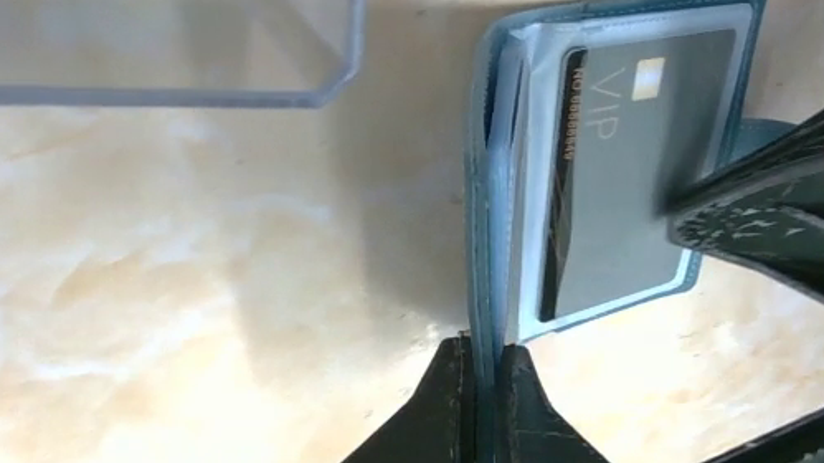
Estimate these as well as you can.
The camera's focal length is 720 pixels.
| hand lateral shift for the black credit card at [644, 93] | right 4.2 cm |
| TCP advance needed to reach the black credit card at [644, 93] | 7.6 cm |
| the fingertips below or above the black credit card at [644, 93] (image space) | below |
